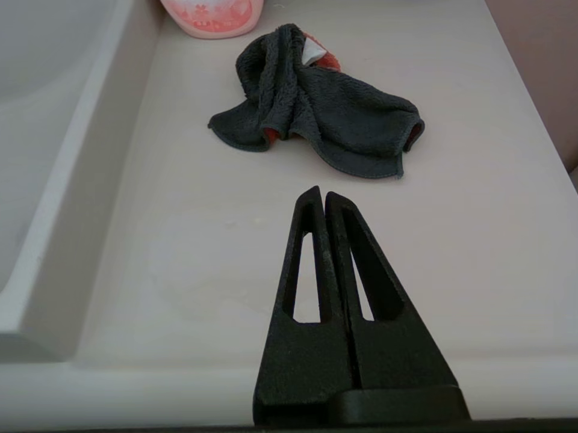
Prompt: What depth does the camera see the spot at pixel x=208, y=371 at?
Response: 24.2 centimeters

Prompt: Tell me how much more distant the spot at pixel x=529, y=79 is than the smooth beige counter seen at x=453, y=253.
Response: 27.1 centimeters

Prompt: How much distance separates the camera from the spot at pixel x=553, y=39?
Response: 50.4 centimeters

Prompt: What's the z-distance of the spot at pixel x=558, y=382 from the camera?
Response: 23.3 centimeters

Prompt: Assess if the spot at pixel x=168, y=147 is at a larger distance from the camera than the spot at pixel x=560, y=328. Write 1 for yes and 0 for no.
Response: 1

